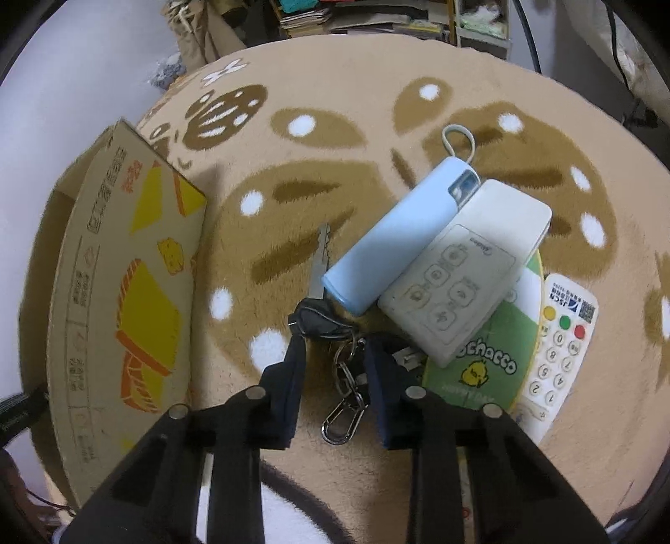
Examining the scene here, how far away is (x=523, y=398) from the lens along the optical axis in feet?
0.296

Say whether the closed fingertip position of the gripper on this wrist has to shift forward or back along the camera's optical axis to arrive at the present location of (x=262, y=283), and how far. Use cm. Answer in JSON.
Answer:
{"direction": "forward", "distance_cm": 3.0}

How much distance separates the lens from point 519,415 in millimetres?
88

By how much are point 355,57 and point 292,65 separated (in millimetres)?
82

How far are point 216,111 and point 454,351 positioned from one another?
32.8cm

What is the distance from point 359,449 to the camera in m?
0.117

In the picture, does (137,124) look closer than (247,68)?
No

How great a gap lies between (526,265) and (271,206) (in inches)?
6.53

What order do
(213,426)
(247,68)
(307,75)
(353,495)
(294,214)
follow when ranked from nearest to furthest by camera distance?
(213,426), (353,495), (294,214), (307,75), (247,68)

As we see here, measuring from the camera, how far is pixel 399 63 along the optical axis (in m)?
0.203

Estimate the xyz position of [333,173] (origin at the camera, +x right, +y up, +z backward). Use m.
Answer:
(0.000, 0.074, -0.171)

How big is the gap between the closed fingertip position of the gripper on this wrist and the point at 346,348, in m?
0.009

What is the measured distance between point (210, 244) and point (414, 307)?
15.1cm

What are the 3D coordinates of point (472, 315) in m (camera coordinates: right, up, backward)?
(0.062, -0.017, -0.103)

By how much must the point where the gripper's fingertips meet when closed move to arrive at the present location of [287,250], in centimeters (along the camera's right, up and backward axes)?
(-3.0, 5.4, -3.3)

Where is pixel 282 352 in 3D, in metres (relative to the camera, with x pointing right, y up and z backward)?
(-0.030, -0.043, -0.144)

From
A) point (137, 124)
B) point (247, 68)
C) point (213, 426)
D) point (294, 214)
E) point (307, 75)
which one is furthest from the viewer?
point (137, 124)

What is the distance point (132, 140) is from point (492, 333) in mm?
229

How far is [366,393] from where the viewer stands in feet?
0.396

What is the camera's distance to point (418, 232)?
0.126 metres

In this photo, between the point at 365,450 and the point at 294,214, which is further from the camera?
the point at 294,214

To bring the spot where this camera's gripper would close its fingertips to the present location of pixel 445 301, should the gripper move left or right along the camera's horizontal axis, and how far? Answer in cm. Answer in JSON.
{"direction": "right", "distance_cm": 5.0}

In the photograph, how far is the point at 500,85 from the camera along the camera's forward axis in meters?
0.166

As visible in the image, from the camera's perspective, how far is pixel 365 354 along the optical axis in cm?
11.5

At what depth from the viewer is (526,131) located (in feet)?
0.460

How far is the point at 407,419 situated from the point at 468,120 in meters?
0.207

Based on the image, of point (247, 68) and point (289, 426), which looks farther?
point (247, 68)
